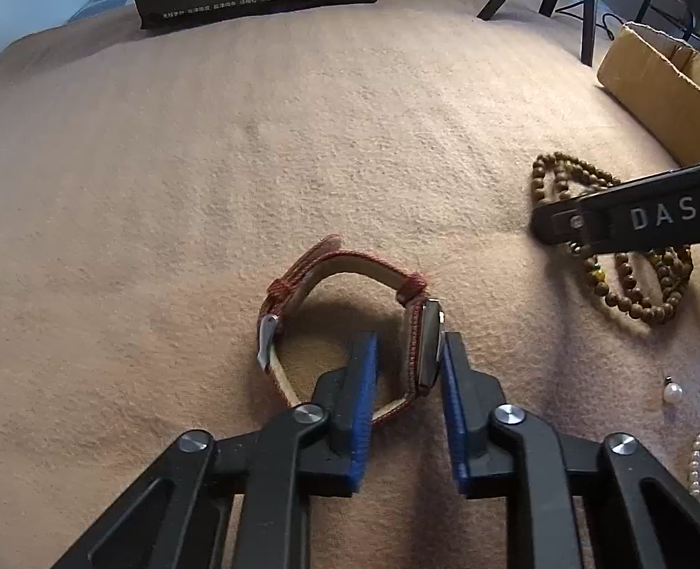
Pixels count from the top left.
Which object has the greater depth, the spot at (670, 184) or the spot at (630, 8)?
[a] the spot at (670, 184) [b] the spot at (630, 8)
[b] the spot at (630, 8)
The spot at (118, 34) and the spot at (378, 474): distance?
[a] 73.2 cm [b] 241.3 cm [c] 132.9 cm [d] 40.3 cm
[d] 40.3 cm
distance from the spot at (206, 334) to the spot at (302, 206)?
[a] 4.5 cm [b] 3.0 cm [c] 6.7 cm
[c] 6.7 cm
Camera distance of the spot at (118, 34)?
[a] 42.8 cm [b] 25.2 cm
[b] 25.2 cm
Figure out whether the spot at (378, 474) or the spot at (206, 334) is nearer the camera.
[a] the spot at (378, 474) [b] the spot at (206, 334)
[a] the spot at (378, 474)
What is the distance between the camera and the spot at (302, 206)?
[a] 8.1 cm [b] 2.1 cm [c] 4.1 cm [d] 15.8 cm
[d] 15.8 cm
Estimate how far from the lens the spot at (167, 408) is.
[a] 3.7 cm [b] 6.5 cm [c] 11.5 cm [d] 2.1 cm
[c] 11.5 cm
